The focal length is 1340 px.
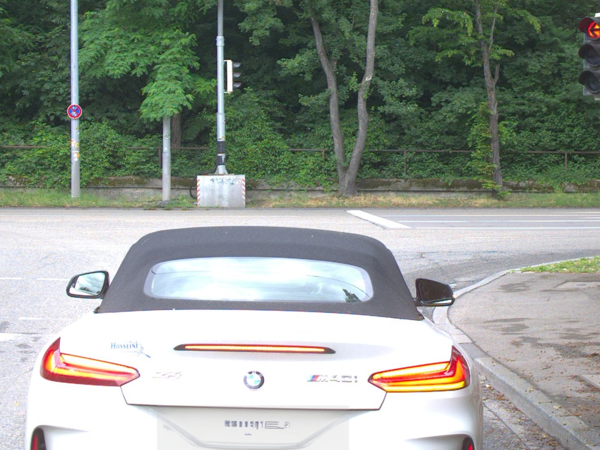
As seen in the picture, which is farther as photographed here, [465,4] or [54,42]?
[54,42]

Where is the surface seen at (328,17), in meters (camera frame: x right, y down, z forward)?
(0.87, -6.18, 40.13)

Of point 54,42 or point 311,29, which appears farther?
point 54,42

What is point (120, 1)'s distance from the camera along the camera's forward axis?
45492 millimetres

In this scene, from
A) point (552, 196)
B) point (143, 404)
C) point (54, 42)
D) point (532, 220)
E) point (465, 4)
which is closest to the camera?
point (143, 404)

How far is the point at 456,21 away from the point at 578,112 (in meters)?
4.85

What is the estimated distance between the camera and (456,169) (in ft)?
137

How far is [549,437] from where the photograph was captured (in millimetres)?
8452

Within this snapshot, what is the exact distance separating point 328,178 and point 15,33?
38.1 ft

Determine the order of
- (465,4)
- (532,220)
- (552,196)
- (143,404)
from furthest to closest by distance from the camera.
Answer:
(465,4)
(552,196)
(532,220)
(143,404)

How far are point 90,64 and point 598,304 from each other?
90.1 ft

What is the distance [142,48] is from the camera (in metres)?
40.8

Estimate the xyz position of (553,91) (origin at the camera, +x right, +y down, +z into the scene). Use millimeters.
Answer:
(7895, -4108, 41790)

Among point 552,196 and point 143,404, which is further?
point 552,196

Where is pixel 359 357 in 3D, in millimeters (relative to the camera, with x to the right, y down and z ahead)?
(216, 478, 4870)

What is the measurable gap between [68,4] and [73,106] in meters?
3.74

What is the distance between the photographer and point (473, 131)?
4145 centimetres

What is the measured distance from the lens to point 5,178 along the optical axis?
4072 centimetres

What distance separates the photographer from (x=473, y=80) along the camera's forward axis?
42435 mm

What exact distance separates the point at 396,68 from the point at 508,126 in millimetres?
3806

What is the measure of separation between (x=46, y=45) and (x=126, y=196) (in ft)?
18.4

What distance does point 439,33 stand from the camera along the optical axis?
4053 cm

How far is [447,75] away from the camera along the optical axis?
41.8 meters
